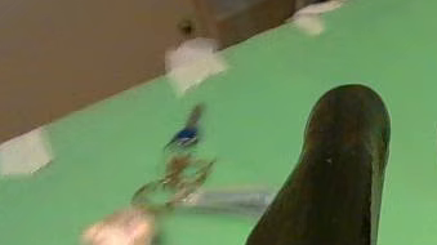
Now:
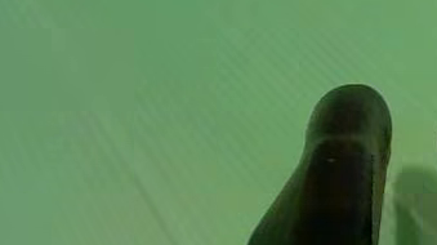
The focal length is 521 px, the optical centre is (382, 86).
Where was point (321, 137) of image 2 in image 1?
on the gripper
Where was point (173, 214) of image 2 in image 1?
out of view
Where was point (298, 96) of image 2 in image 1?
out of view
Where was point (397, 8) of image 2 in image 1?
out of view
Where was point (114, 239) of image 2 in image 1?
out of view
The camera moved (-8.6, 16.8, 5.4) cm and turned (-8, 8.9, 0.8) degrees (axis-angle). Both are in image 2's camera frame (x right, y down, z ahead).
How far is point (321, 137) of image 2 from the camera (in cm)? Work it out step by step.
Match in image 1: it moves with the camera, so can't triangulate
Depth ≈ 8.2 cm
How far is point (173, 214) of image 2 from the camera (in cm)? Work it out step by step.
Match in image 1: out of view, so can't triangulate
Depth ≈ 12.4 cm
